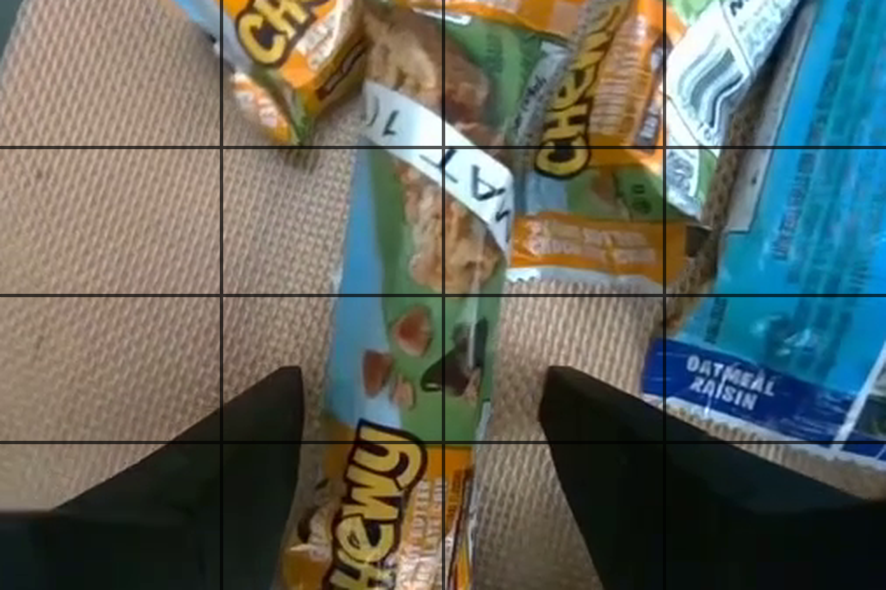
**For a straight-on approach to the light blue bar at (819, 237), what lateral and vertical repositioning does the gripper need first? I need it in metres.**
The sideways and vertical offset from the gripper's axis to the light blue bar at (819, 237) is 0.06 meters to the right and 0.03 meters up.

